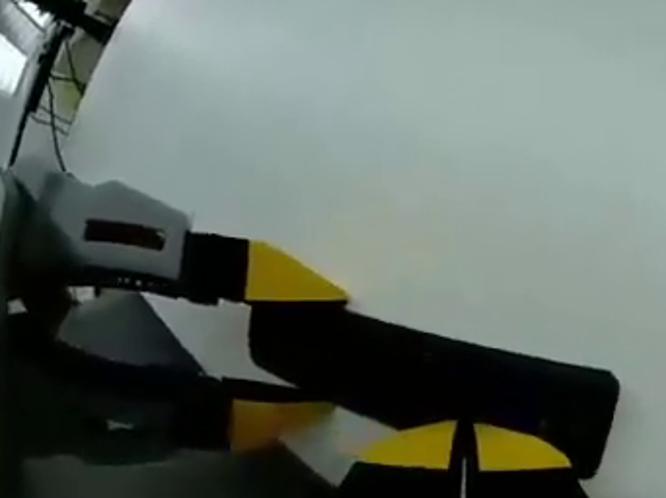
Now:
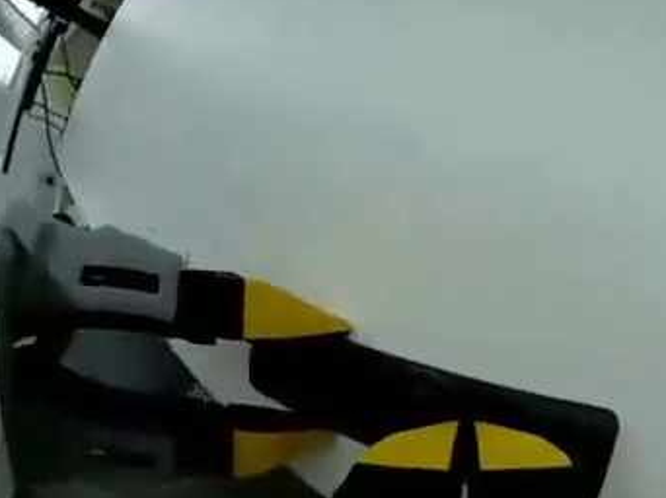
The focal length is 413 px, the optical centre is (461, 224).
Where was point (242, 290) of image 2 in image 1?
[246, 250]
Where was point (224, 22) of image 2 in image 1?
[232, 15]
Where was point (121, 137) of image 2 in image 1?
[128, 129]
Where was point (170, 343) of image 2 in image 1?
[169, 318]
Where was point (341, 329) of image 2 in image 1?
[339, 298]
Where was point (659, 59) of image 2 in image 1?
[648, 34]
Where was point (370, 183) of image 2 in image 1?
[371, 157]
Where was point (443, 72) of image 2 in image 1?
[442, 52]
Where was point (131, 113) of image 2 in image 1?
[138, 106]
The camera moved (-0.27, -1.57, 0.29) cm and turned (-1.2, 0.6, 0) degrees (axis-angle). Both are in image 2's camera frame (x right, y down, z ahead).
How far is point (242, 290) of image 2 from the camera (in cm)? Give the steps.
In image 1: (246, 250)
Lens distortion: too large to triangulate
Estimated depth ~ 12.1 cm
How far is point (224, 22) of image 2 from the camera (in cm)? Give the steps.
In image 1: (232, 15)
Lens distortion: too large to triangulate
Estimated depth ~ 25.1 cm
